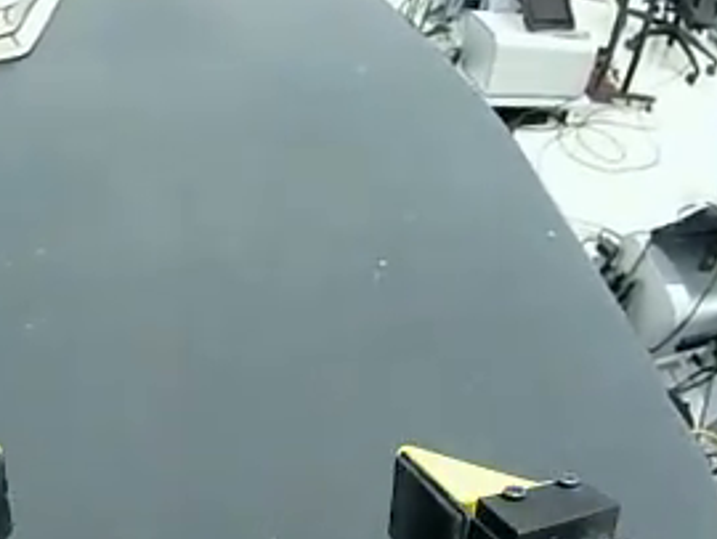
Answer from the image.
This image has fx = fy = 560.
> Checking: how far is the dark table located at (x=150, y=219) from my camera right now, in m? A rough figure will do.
0.35 m
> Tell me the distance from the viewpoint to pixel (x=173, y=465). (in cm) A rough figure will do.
24 cm
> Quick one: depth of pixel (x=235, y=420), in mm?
266 mm
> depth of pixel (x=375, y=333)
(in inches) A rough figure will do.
12 in
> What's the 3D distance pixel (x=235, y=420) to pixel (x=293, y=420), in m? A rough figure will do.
0.03 m
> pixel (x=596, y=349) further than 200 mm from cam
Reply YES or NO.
YES
